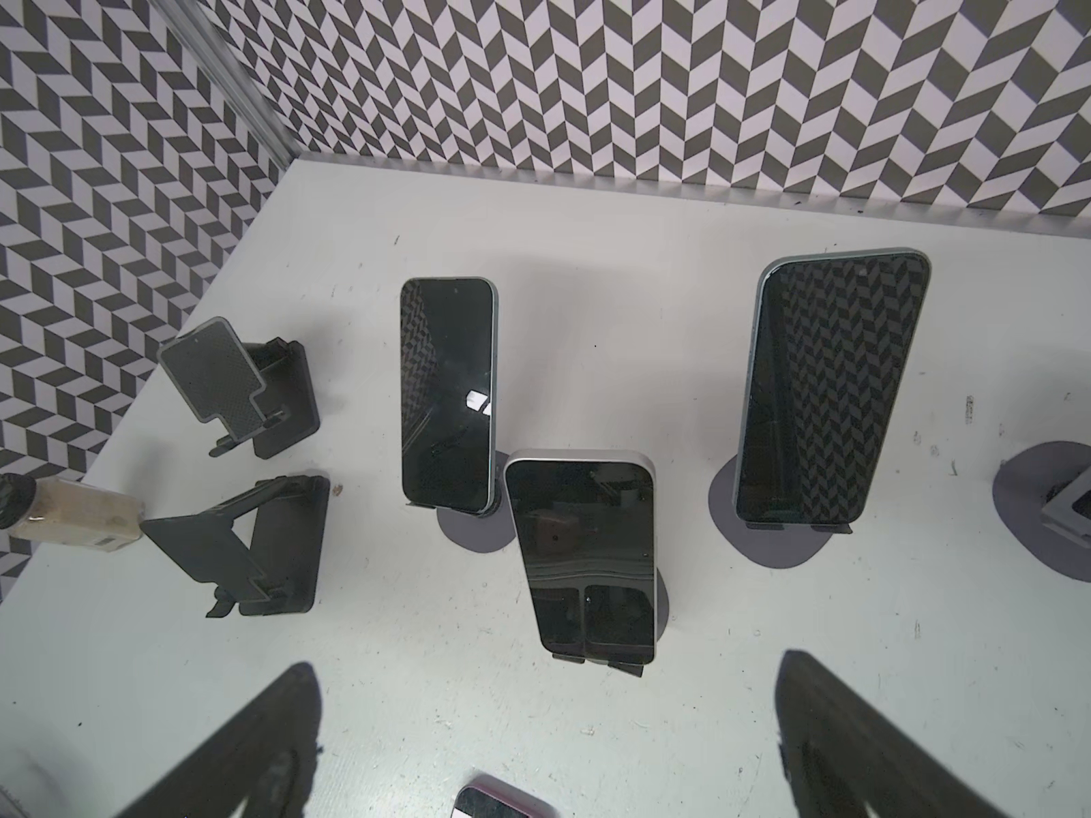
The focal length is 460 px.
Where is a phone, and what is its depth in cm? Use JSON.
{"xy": [837, 311], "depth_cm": 20.9}
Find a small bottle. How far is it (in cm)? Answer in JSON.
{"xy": [51, 509], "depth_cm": 38.5}
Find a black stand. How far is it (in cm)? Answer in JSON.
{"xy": [264, 574], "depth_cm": 34.8}
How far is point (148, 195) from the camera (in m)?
0.544
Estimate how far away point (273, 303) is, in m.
0.544
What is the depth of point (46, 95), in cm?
45.6
